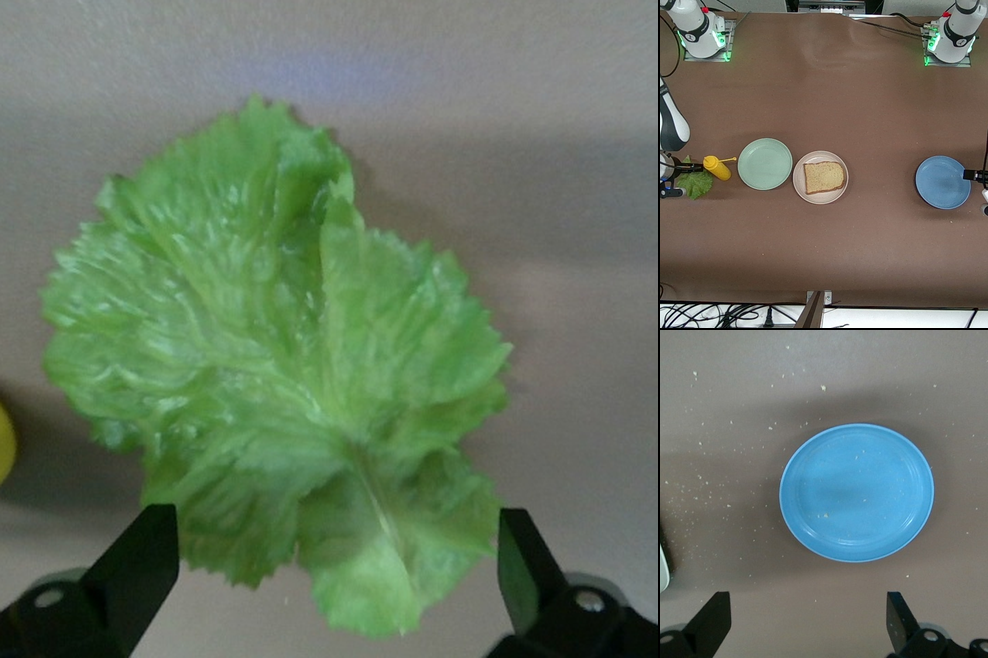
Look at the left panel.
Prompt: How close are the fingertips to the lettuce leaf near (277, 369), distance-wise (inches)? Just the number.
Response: 2.1

